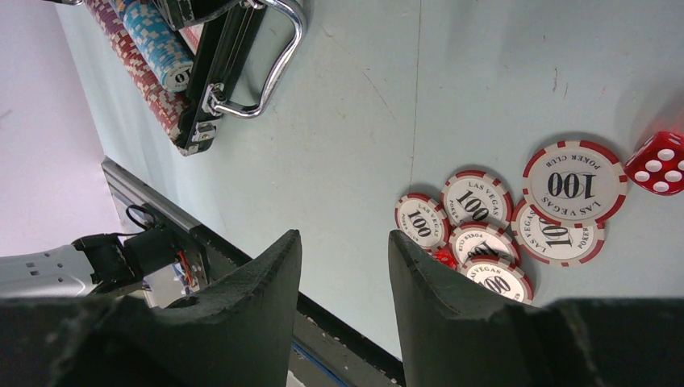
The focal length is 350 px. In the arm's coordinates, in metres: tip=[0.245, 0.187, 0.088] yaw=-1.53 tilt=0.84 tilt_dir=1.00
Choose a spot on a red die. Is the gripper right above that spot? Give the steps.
Red die: at (654, 168)
Where the gripper would land: (437, 179)
Error right in the image ≈ 0.090 m
Error up in the image ≈ 0.034 m
Image right, in the arm's axes = (cos(yaw), sin(yaw)) = (cos(-1.53), sin(-1.53)) = (0.041, -0.999)
Image up, in the arm's axes = (-sin(yaw), cos(yaw)) = (0.999, 0.041)
Move = error right × image right + error up × image up = 0.090 × (0.041, -0.999) + 0.034 × (0.999, 0.041) = (0.038, -0.089) m
New position = tip + move = (0.245, 0.187) + (0.038, -0.089) = (0.283, 0.098) m
Distance to move = √(0.038² + (-0.089)²) = 0.097 m
Lined up (within 0.02 m)? 0.097 ≥ 0.02, so no
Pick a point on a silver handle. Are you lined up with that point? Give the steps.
Silver handle: at (243, 112)
Where the gripper would land: (437, 179)
Error right in the image ≈ -0.167 m
Error up in the image ≈ 0.021 m
Image right, in the arm's axes = (cos(yaw), sin(yaw)) = (cos(-1.53), sin(-1.53)) = (0.041, -0.999)
Image up, in the arm's axes = (-sin(yaw), cos(yaw)) = (0.999, 0.041)
Move = error right × image right + error up × image up = -0.167 × (0.041, -0.999) + 0.021 × (0.999, 0.041) = (0.014, 0.168) m
New position = tip + move = (0.245, 0.187) + (0.014, 0.168) = (0.259, 0.355) m
Distance to move = √(0.014² + 0.168²) = 0.169 m
Lined up (within 0.02 m)? 0.169 ≥ 0.02, so no
